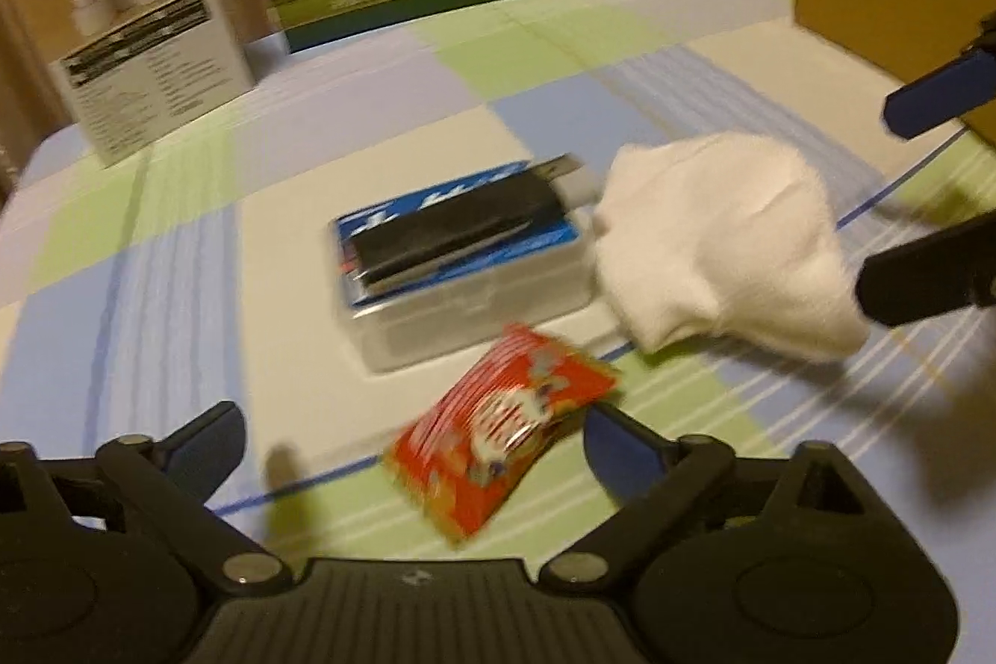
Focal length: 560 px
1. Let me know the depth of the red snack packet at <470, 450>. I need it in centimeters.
14.3 cm
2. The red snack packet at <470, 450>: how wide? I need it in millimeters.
31 mm
